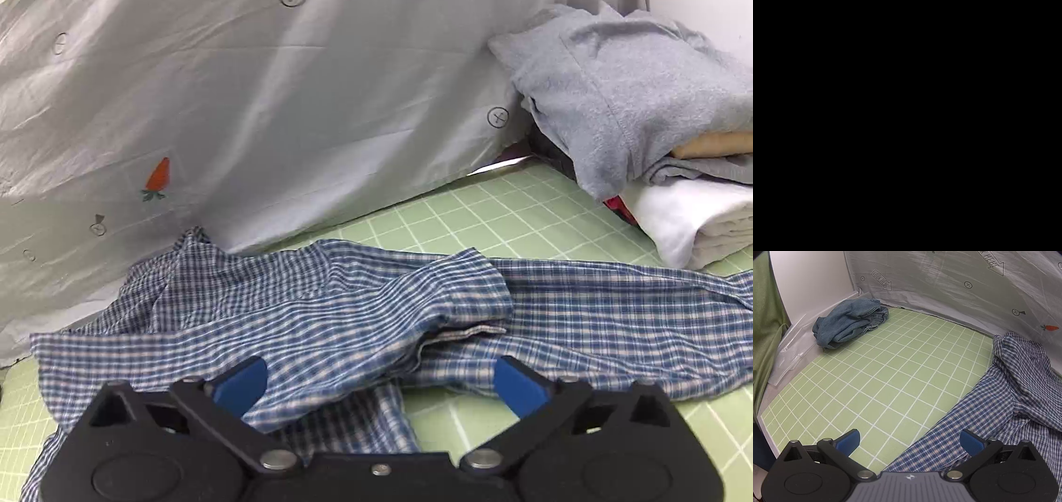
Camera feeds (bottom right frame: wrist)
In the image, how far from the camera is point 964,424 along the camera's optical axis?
0.767 ft

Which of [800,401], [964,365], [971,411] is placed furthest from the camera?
[964,365]

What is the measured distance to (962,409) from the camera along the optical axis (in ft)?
0.83

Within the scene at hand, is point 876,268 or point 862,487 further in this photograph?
point 876,268

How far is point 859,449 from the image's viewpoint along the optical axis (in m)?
0.23

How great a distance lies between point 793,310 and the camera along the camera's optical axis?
464 millimetres

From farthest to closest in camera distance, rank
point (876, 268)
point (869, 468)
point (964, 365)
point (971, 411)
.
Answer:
point (876, 268) > point (964, 365) > point (971, 411) > point (869, 468)

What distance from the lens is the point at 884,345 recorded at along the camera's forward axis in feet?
1.39

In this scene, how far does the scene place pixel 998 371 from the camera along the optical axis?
32.5 centimetres

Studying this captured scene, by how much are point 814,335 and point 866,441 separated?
0.43m

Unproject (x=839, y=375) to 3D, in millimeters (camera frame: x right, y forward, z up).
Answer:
(-167, 346, 6)

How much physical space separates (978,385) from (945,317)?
362mm

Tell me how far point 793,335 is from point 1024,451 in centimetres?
70.2

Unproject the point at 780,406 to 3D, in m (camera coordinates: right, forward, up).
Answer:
(-0.324, 0.280, -0.064)

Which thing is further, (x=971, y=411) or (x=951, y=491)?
(x=971, y=411)

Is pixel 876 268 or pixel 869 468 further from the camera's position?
pixel 876 268

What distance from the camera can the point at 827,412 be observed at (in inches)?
10.85

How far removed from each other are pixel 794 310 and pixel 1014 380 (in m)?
0.81

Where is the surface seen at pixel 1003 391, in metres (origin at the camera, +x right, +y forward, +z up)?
(0.209, 0.279, -0.028)

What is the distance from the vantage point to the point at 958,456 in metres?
0.20

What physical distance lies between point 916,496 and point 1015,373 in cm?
34.1

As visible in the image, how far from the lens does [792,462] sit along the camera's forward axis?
5.1 cm

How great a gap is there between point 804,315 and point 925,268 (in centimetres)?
52.5
